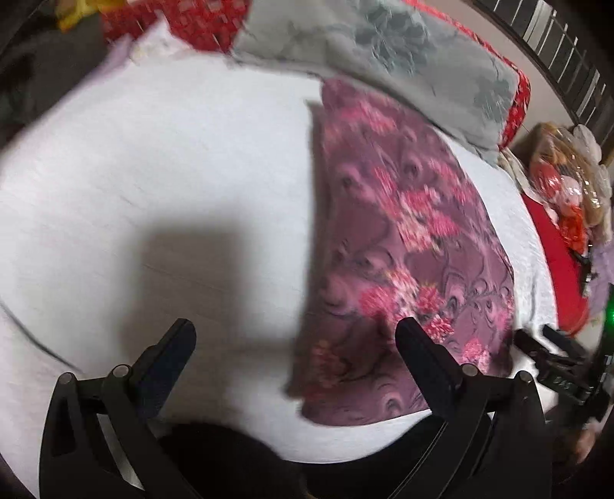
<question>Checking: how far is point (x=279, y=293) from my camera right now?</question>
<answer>13.6 cm or so.</answer>
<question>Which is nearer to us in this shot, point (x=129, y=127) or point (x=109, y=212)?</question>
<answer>Point (x=109, y=212), by the look of it.</answer>
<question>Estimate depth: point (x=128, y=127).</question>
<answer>That's 17.3 cm.</answer>
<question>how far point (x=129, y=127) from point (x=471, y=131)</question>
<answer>Roughly 60.3 cm in a straight line.</answer>
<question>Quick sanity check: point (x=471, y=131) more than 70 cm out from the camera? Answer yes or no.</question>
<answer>No</answer>
